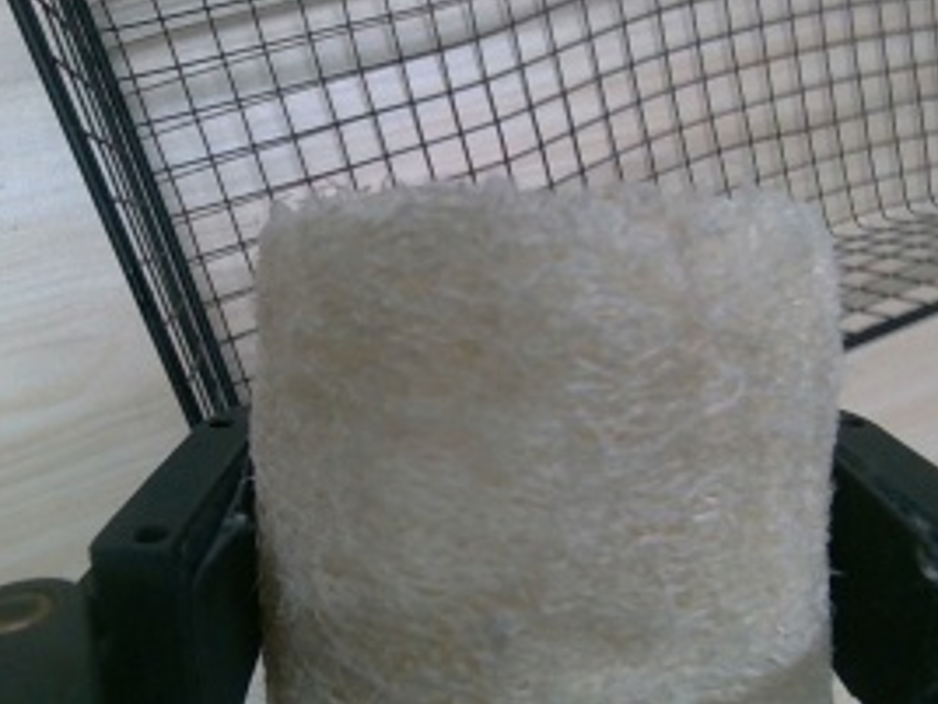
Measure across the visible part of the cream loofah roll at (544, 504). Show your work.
Physical size ≈ 5.3 cm
Opposite edges: (260, 504), (827, 504)
Size in pixels = 827 − 260 = 567 px
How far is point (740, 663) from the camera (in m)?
0.067
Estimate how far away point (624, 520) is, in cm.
6.4
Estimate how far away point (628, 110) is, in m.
0.258
